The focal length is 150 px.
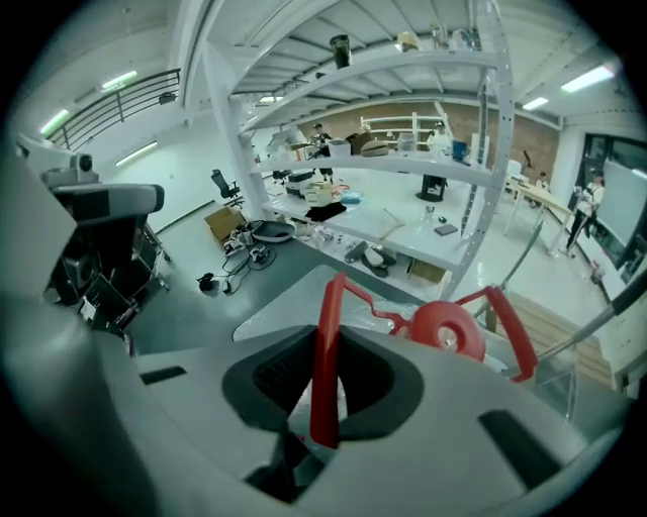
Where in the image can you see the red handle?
(324,353)

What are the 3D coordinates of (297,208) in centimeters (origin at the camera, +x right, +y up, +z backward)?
(-25.4, 41.9, -136.3)

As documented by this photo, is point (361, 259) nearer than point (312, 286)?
No

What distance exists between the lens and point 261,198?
1706 millimetres

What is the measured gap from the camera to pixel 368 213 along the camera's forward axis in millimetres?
1066

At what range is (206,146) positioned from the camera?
3394 mm

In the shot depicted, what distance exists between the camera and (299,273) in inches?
44.87

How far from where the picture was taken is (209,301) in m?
1.056

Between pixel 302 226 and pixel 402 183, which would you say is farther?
pixel 402 183

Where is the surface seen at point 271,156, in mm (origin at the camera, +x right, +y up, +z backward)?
(-492, 896, -1214)

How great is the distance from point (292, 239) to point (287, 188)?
69.7 cm

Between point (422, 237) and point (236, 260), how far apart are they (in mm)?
1596

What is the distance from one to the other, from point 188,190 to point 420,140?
7415 mm

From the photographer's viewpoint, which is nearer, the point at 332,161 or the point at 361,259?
the point at 332,161

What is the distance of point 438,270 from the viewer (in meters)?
0.927

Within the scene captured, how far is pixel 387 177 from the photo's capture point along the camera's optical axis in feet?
12.546

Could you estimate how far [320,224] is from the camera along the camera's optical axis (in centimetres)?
111.2

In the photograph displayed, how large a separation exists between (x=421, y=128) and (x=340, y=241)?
16.563ft
